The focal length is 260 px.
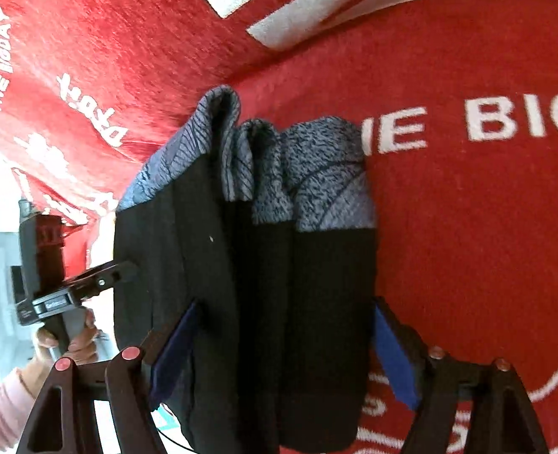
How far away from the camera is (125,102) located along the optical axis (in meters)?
0.211

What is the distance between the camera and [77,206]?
2.578 feet

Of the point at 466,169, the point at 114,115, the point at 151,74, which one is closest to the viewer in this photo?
the point at 466,169

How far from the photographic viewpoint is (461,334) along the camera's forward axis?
85mm

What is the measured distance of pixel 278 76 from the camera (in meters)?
0.195

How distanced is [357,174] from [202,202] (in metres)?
0.066

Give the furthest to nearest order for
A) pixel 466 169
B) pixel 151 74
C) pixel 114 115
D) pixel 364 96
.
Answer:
pixel 114 115
pixel 151 74
pixel 364 96
pixel 466 169

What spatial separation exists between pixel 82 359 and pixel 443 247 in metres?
0.346

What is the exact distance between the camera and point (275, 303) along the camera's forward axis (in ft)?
0.326

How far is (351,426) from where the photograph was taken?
93 mm

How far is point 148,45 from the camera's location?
14.5 centimetres

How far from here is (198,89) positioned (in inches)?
8.06

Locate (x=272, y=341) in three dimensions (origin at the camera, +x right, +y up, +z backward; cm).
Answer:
(-0.3, -4.6, -9.7)

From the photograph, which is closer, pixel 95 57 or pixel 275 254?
pixel 275 254

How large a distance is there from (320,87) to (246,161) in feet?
0.334

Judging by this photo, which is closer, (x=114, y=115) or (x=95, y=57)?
(x=95, y=57)

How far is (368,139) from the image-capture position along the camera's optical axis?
0.133 m

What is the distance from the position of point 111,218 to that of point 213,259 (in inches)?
28.37

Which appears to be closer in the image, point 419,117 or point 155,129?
point 419,117

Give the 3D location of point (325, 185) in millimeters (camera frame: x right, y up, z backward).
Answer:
(19, 17, -102)

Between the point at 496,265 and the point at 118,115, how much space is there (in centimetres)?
34.6

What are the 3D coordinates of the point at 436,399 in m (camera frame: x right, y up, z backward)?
(0.042, -0.046, -0.048)

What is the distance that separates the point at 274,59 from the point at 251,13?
0.217 ft
